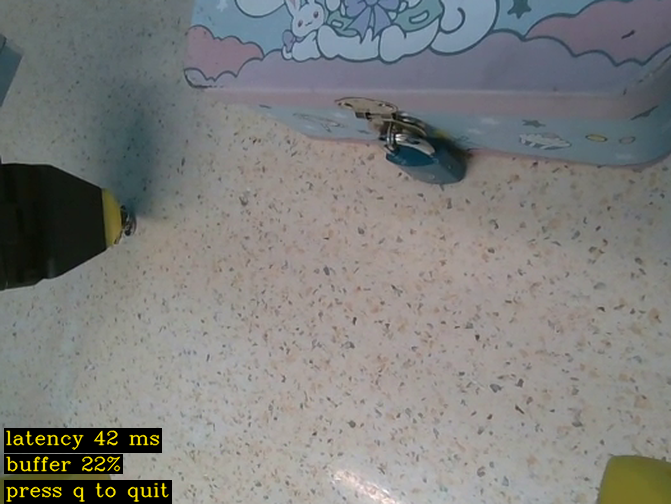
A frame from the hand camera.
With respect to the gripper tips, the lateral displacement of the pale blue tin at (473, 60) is 32 millimeters right.
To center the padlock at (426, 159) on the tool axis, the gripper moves 28 millimeters right and 35 millimeters up.
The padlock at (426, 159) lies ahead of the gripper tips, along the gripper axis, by 125 millimeters.
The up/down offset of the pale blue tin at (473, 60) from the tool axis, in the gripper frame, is 70 millimeters up.
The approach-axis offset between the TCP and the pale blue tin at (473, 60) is 78 millimeters.
